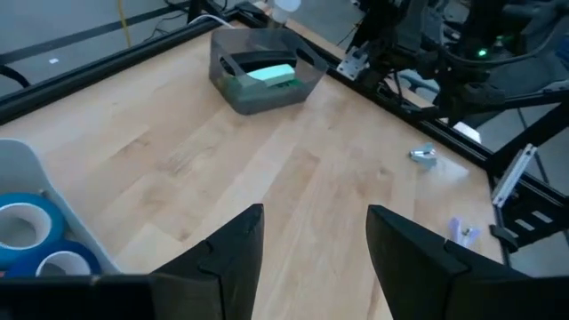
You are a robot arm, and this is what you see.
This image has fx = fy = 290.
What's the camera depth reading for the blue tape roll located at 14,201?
Approx. 25.2 centimeters

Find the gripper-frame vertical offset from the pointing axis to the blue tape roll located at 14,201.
6.2 centimeters down

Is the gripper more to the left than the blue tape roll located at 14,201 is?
No

